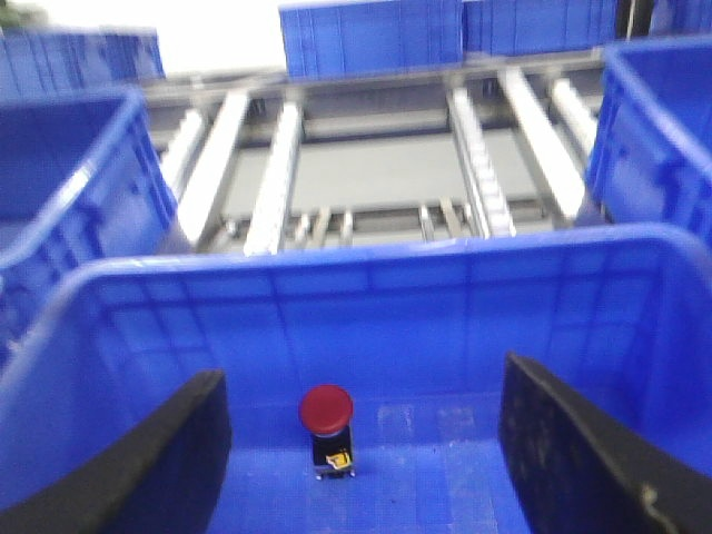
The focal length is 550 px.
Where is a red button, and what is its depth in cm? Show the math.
Position in the image: (327, 405)
Opposite edges: (299, 409), (353, 409)
Span in the image = 353 - 299 = 54 px
Actual span ≈ 3.8 cm
Depth = focal length × actual span / span in the image = 550 × 3.8 / 54 = 38.7 cm
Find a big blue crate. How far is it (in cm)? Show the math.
Position in the image: (386, 36)
Opposite edges: (284, 44), (461, 31)
Span in the image = √((461 - 284)² + (44 - 31)²) = 177 px
Actual span ≈ 42.7 cm
Depth = focal length × actual span / span in the image = 550 × 42.7 / 177 = 132.7 cm
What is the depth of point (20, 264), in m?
0.416
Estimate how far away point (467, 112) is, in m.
0.937
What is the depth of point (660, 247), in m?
0.367
